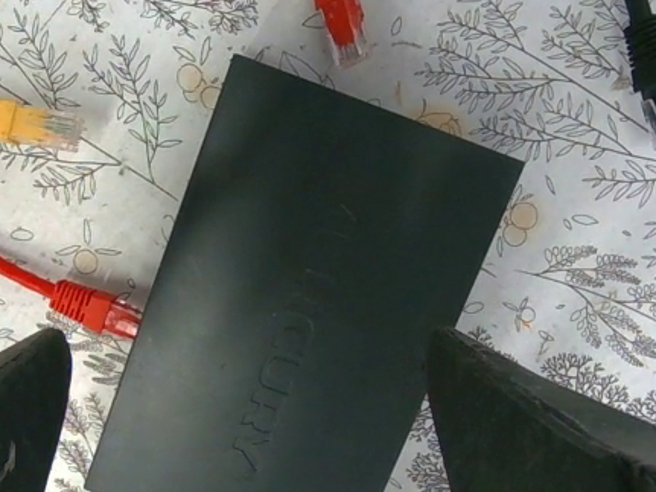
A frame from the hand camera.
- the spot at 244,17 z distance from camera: 22.8 centimeters
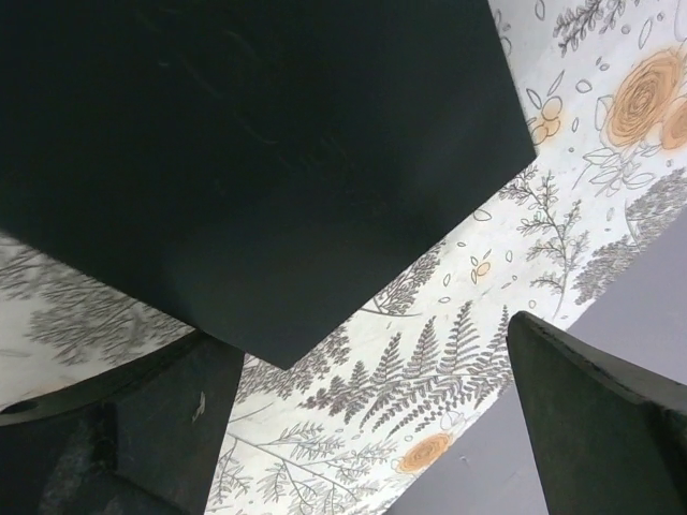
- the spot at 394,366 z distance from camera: 21.8 centimeters
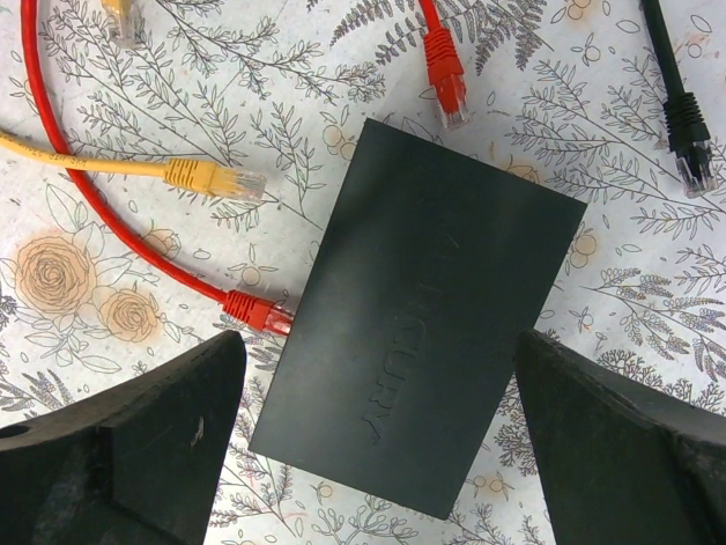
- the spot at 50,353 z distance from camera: 25.7 centimeters
